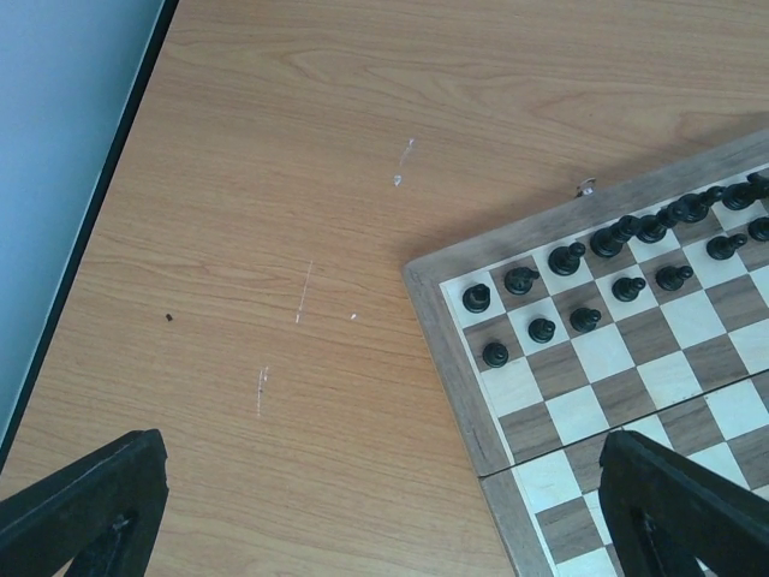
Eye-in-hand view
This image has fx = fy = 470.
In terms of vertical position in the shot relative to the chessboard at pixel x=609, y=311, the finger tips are further down.
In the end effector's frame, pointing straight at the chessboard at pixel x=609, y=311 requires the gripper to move down.
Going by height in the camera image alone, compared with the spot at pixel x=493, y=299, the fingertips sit lower.
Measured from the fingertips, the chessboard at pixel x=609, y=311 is 25.1 cm away.
